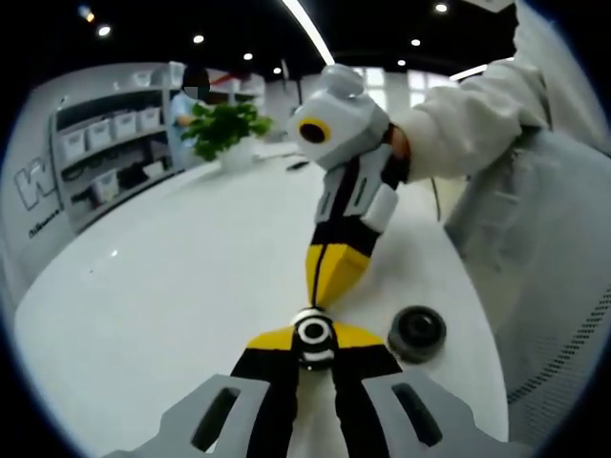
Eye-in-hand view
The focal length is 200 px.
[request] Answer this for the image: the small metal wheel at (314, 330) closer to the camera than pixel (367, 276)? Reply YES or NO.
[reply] YES
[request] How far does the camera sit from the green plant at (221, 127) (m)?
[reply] 0.606 meters
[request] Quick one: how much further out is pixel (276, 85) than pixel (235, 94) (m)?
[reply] 1.292 meters
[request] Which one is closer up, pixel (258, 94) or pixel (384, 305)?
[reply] Pixel (384, 305)
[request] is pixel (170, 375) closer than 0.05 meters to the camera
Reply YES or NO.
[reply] NO
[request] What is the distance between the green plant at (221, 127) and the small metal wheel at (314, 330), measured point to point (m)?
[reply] 0.728 meters
